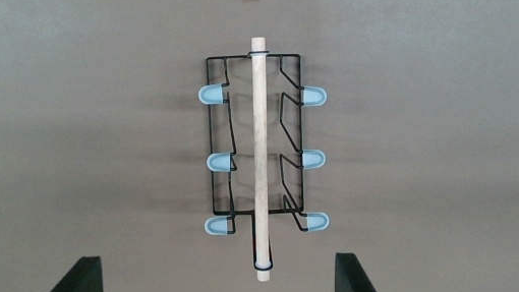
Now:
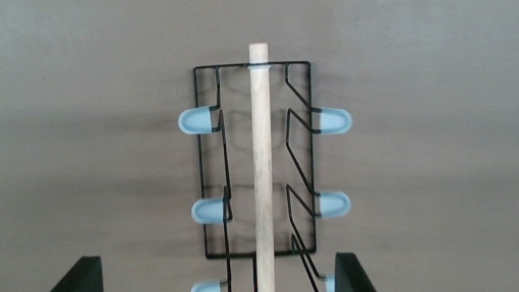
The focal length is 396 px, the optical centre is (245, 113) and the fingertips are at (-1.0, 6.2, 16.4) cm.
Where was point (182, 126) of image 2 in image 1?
[201, 98]
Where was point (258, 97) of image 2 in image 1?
[257, 76]
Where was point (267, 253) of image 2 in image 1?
[262, 191]
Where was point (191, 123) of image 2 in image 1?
[208, 96]
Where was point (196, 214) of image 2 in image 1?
[210, 164]
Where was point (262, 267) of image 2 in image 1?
[258, 201]
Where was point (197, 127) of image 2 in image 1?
[212, 99]
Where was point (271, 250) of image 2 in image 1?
[265, 190]
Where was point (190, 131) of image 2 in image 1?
[207, 102]
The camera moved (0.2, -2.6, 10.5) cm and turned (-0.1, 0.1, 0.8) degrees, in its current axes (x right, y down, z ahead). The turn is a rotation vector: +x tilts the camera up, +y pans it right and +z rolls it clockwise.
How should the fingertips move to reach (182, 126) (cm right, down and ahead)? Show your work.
Same point in image 1: (201, 98)
Lens distortion: small
Without the rotation = (201, 98) rotated by (0.1, -0.1, -0.8) degrees = (200, 98)
Parallax in y = 98 - 126 = -28 px
Pixels from centre = 98 - 113 = -15 px
Depth = (focal length × move down - pixels from centre × move ahead) / parallax = (396 × (-2.6) - (-15) × 10.5) / (-28) = (-1029.6 - (-157.5)) / (-28) = -872.1 / (-28) = 31.1 cm
Right of the camera = (x - centre x) × depth / focal length = (182 - 245) × 31.1 / 396 = -4.9 cm
Down from the camera = (y - centre y) × depth / focal length = (126 - 113) × 31.1 / 396 = 1.0 cm
From the fingertips = (right, down, depth) - fingertips = (-4.9, 1.0, 31.1) - (-1.0, 6.2, 16.4) = (-3.9, -5.2, 14.7) cm
Would the fingertips close on that exact spot? no
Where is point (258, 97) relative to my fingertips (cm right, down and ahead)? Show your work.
Same point in image 1: (257, 76)
Lens distortion: small
Without the rotation = (257, 76) rotated by (0.1, -0.1, -0.8) degrees = (256, 75)
Parallax in y = 75 - 97 = -22 px
Pixels from centre = 75 - 113 = -38 px
Depth = (focal length × move down - pixels from centre × move ahead) / parallax = (396 × (-2.6) - (-38) × 10.5) / (-22) = (-1029.6 - (-399)) / (-22) = -630.6 / (-22) = 28.7 cm
Right of the camera = (x - centre x) × depth / focal length = (258 - 245) × 28.7 / 396 = 0.9 cm
Down from the camera = (y - centre y) × depth / focal length = (97 - 113) × 28.7 / 396 = -1.2 cm
From the fingertips = (right, down, depth) - fingertips = (0.9, -1.2, 28.7) - (-1.0, 6.2, 16.4) = (1.9, -7.4, 12.3) cm
Would the fingertips close on that exact spot? no
